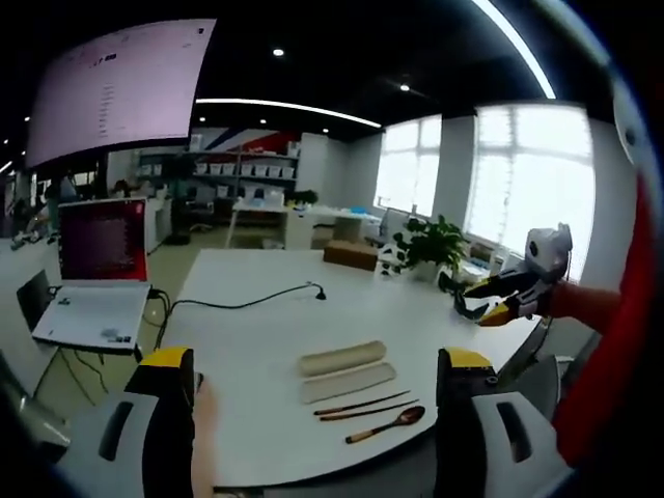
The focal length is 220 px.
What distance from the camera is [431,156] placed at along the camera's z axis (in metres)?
3.13

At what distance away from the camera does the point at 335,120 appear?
17.420 feet

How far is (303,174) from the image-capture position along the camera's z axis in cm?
588.9

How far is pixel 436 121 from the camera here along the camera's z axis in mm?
2912

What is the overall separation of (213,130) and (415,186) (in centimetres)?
547.3

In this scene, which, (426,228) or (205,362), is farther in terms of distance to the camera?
(426,228)

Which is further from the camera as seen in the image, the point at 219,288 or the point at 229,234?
the point at 229,234

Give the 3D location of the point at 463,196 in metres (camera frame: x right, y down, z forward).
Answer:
(1.881, -0.746, 2.496)

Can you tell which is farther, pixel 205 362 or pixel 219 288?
pixel 219 288

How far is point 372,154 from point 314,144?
1.81 m

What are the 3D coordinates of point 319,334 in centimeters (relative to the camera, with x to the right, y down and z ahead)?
(-1.8, 24.4, 61.2)

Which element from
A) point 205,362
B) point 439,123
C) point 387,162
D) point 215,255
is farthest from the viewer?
point 387,162

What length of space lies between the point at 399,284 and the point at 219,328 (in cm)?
83.4

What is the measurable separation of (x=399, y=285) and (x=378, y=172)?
428.5cm

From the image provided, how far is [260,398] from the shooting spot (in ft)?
1.20

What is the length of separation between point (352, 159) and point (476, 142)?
4.11 meters

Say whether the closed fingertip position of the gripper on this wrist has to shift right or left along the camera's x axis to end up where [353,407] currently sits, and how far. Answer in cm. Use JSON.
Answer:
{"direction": "right", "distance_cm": 6.2}

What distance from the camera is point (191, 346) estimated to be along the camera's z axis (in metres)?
0.46

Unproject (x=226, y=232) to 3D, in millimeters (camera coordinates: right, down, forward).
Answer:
(-2175, -409, 4510)

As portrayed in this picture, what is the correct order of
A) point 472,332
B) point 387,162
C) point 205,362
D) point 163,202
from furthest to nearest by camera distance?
point 387,162 > point 163,202 > point 472,332 > point 205,362

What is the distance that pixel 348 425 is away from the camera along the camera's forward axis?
12.86 inches

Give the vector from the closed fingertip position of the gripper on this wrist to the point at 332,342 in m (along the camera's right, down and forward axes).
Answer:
(0.023, 0.207, 0.457)

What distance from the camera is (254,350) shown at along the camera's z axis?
19.89 inches

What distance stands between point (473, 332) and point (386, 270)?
55.5 cm

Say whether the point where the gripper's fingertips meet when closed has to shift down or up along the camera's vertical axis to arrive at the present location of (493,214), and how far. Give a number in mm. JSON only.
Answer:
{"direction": "up", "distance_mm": 510}

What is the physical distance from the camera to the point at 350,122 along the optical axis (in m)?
5.26

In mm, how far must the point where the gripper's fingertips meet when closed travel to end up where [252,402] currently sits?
372
